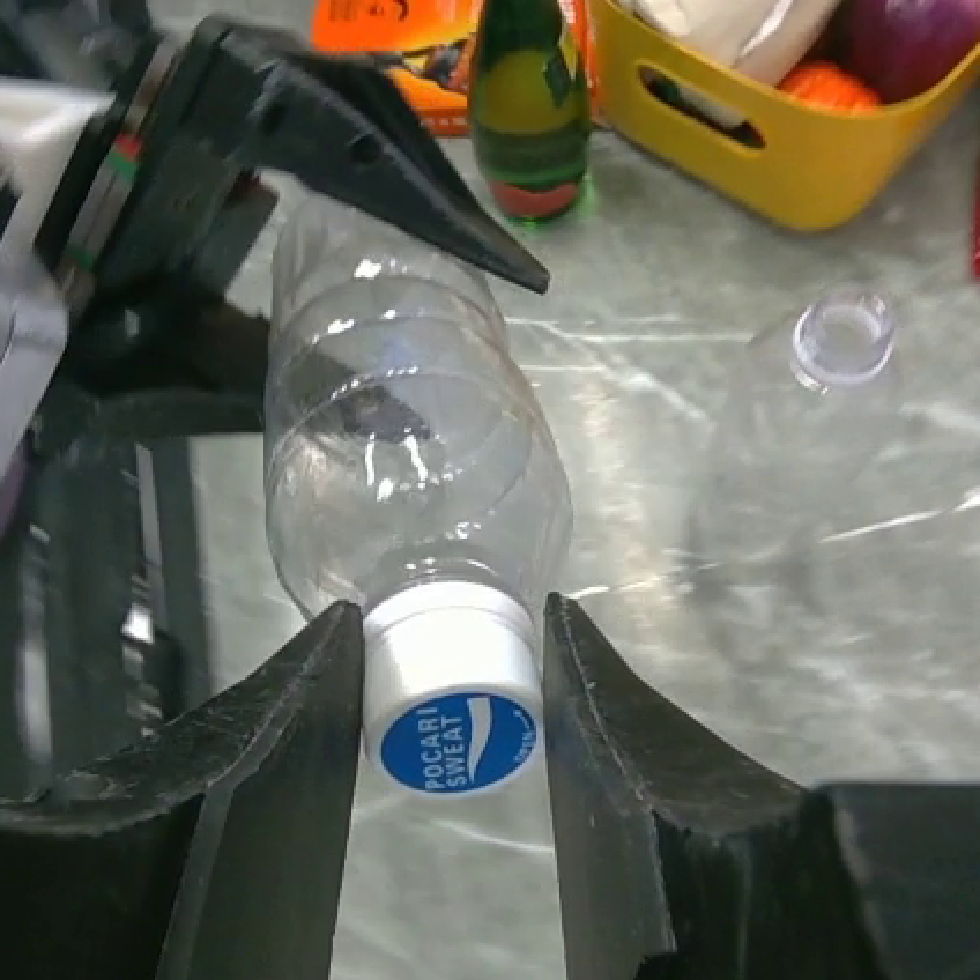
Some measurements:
[request] Which is safer from a crop that removes the top part of the photo, the bottle at 417,488 or the cap at 454,696?
[reply] the cap
[request] Which of the cap at 454,696 or the bottle at 417,488 sits with a smaller gap to the image's upper border?
[reply] the bottle
